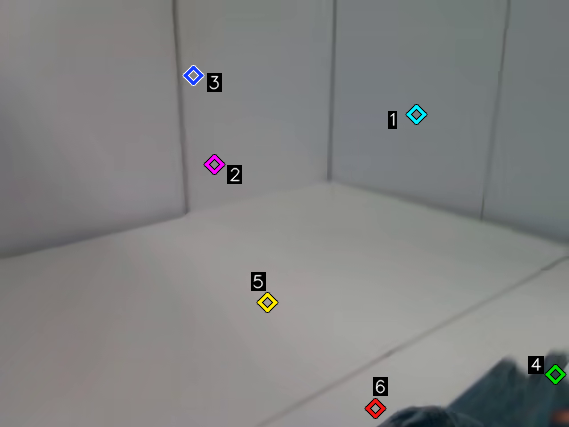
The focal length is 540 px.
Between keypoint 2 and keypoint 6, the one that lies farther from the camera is keypoint 2.
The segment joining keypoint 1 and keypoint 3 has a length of 18 in.
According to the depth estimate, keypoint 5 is 29 in from the camera.
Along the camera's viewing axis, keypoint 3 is 40 in out.
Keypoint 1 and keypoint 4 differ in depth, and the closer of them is keypoint 4.
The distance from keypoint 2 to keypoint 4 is 29 in.
